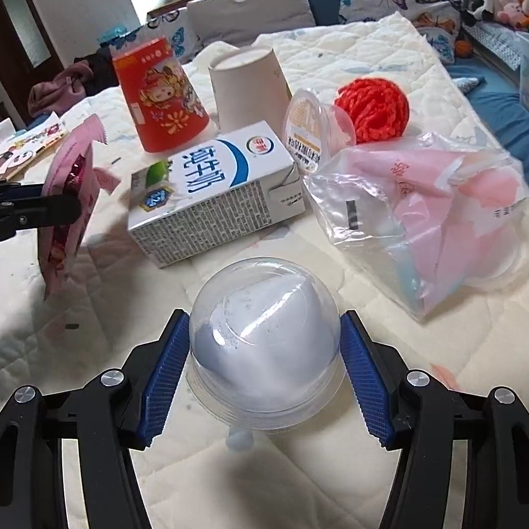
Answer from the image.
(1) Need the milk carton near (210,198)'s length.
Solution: 10.4 cm
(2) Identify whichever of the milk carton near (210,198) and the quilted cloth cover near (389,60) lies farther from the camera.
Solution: the quilted cloth cover
